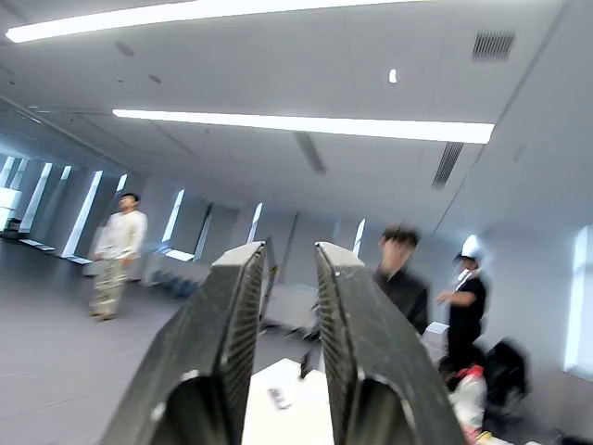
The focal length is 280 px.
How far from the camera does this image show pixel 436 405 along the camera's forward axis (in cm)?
4.7

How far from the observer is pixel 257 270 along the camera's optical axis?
3.21 inches

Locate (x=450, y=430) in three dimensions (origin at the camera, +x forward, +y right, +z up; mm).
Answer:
(44, 24, -30)

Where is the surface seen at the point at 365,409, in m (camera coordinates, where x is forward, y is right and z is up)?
(0.051, 0.013, -0.031)

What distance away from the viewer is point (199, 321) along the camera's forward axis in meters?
0.061

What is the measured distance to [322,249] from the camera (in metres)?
0.087

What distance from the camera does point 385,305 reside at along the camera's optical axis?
0.212 ft

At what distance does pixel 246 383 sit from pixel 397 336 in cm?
3.6

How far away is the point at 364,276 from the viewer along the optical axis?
0.234 feet

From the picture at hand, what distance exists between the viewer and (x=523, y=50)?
1.437 meters

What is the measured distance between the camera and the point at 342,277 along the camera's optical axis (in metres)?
0.071

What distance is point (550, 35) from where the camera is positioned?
133.5 centimetres

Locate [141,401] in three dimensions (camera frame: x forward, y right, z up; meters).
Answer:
(0.048, -0.027, -0.028)
